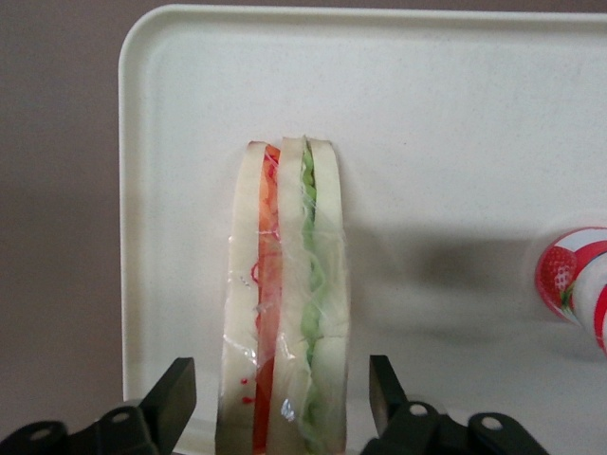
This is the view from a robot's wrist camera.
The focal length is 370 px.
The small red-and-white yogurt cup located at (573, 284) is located 12.8 cm from the end effector's fingertips.
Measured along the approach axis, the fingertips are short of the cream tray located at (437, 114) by 3.5 cm.
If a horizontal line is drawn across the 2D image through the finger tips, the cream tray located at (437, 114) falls above it.
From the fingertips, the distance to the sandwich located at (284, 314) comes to 4.3 cm.
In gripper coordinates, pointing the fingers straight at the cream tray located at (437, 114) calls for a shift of 7.7 cm to the right and 10.7 cm up.
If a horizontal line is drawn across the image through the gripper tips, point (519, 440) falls below it.
